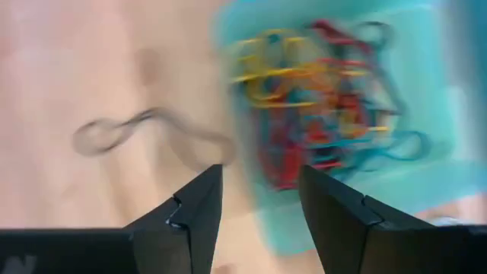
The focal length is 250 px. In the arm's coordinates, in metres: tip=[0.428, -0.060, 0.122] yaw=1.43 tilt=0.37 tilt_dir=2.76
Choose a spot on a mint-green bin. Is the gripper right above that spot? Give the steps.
Mint-green bin: at (418, 185)
Spot straight below the gripper: (241, 154)
Offset right in the image: about 0.192 m
Offset up in the image: about -0.034 m
Image right, in the arm's axes = (cos(yaw), sin(yaw)) = (cos(1.43), sin(1.43)) = (0.140, 0.990)
Image up, in the arm's axes = (-sin(yaw), cos(yaw)) = (-0.990, 0.140)
Move = offset right * image right + offset up * image up = 0.192 * (0.140, 0.990) + (-0.034) * (-0.990, 0.140) = (0.061, 0.185) m
New position = tip + move = (0.428, -0.060) + (0.061, 0.185) = (0.489, 0.125) m
Length of the move = sqrt(0.061^2 + 0.185^2) = 0.195 m
Lined up (within 0.02 m)? 0.195 >= 0.02, so no
